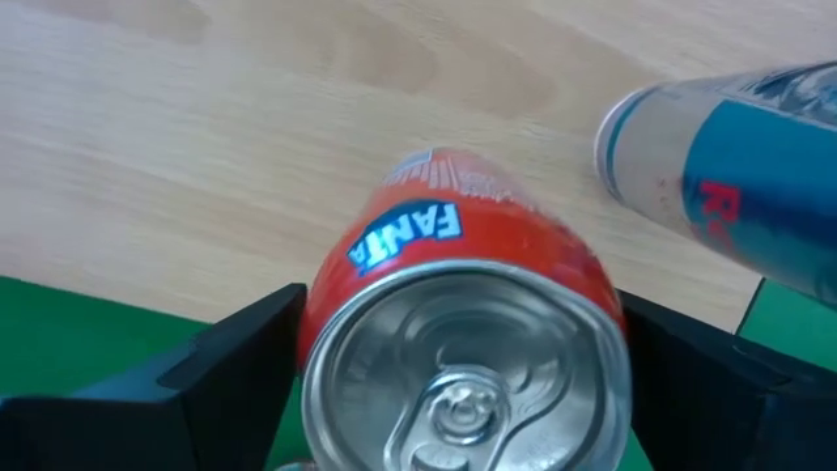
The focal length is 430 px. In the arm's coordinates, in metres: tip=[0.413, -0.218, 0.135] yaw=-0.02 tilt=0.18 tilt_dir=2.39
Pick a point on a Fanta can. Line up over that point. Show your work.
Fanta can: at (461, 314)
Spot straight below the gripper: (457, 307)
Error right in the image ≈ 0.002 m
Error up in the image ≈ 0.014 m
Image right, in the arm's axes = (cos(yaw), sin(yaw)) = (cos(-0.02), sin(-0.02)) = (1.000, -0.020)
Image up, in the arm's axes = (-sin(yaw), cos(yaw)) = (0.020, 1.000)
Move = error right × image right + error up × image up = 0.002 × (1.000, -0.020) + 0.014 × (0.020, 1.000) = (0.002, 0.014) m
New position = tip + move = (0.413, -0.218) + (0.002, 0.014) = (0.415, -0.204) m
Length of the move = √(0.002² + 0.014²) = 0.014 m
Lined up to begin with (within 0.02 m)? 0.014 < 0.02, so yes
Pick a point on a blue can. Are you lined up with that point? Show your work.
Blue can: at (733, 156)
Spot straight below the gripper: (457, 307)
Error right in the image ≈ 0.061 m
Error up in the image ≈ 0.039 m
Image right, in the arm's axes = (cos(yaw), sin(yaw)) = (cos(-0.02), sin(-0.02)) = (1.000, -0.020)
Image up, in the arm's axes = (-sin(yaw), cos(yaw)) = (0.020, 1.000)
Move = error right × image right + error up × image up = 0.061 × (1.000, -0.020) + 0.039 × (0.020, 1.000) = (0.062, 0.038) m
New position = tip + move = (0.413, -0.218) + (0.062, 0.038) = (0.475, -0.180) m
Length of the move = √(0.062² + 0.038²) = 0.073 m
Lined up (within 0.02 m)? 0.073 ≥ 0.02, so no
